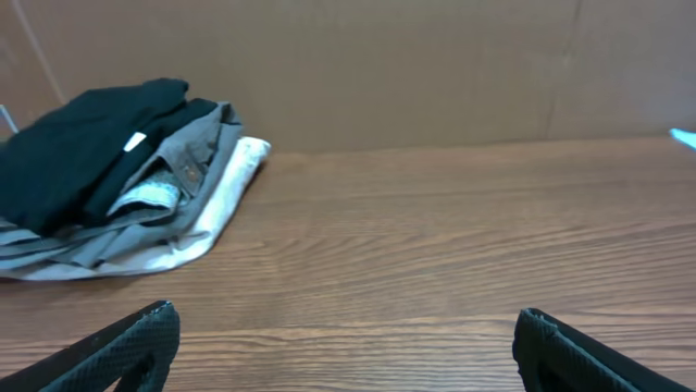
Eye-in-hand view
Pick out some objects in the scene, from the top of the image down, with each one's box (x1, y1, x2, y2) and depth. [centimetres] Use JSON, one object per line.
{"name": "black folded cloth", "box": [0, 78, 215, 235], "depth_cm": 32.3}
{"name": "gray garment", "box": [0, 102, 235, 269], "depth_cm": 37.5}
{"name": "gray garment", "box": [70, 124, 243, 267], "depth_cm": 33.2}
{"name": "white cloth", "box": [0, 137, 271, 281], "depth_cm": 50.2}

